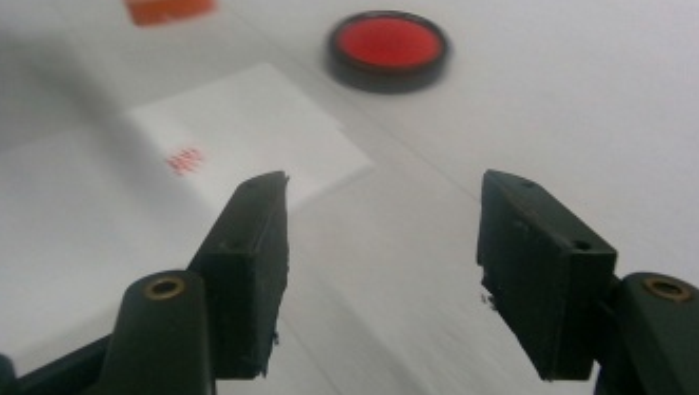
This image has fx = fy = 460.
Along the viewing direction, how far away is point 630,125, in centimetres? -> About 22.4 centimetres
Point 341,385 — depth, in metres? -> About 0.139 metres
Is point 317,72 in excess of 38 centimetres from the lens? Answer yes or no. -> No
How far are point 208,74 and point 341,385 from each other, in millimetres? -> About 180 millimetres
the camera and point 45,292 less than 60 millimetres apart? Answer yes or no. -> No
